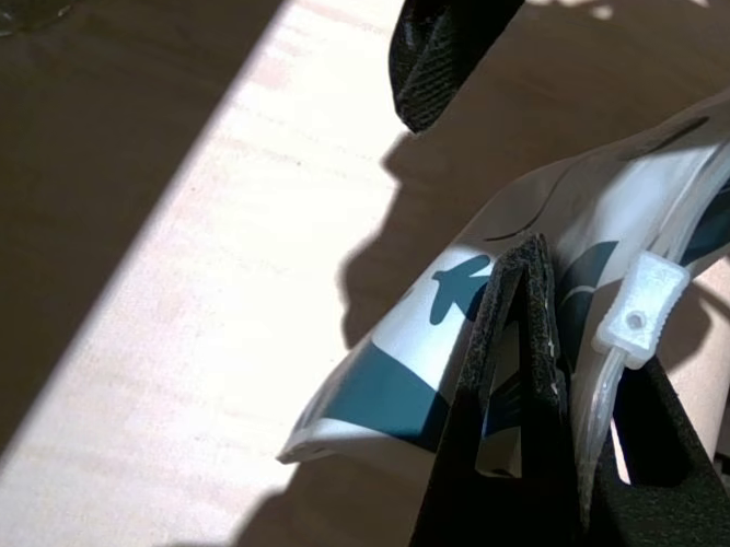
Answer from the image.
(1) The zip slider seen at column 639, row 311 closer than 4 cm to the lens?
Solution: no
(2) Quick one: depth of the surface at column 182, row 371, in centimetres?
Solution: 21.9
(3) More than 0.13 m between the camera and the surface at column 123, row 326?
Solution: yes
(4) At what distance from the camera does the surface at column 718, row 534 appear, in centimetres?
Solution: 7.2
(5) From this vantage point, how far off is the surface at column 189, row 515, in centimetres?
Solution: 20.6
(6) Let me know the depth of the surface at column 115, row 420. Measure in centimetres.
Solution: 21.3
